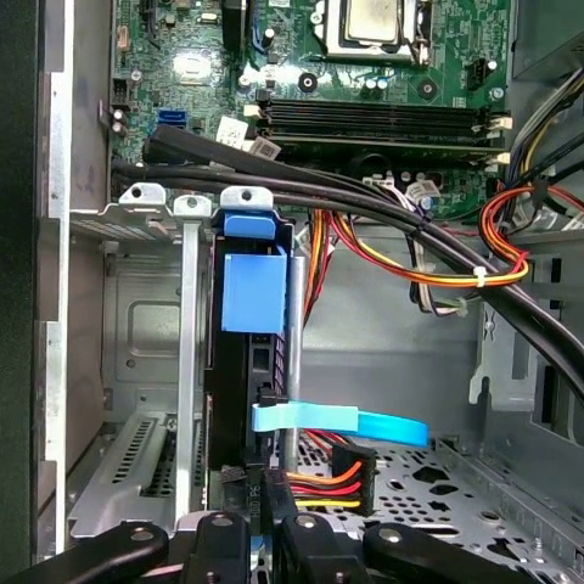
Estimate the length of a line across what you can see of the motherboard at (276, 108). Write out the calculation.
Actual size ≈ 23.9 cm
Edge pixels: (113, 108), (504, 108)
Size in the image = 504 − 113 = 391 px
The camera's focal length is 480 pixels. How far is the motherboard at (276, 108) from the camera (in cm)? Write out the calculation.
Depth = focal length × actual size ÷ size in the image = 480 × 23.9 ÷ 391 = 29.3 cm
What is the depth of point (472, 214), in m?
0.299
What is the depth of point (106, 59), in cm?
28.4
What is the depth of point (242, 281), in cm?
16.1
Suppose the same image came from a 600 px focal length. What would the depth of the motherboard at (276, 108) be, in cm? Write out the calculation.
Depth = focal length × actual size ÷ size in the image = 600 × 23.9 ÷ 391 = 36.7 cm
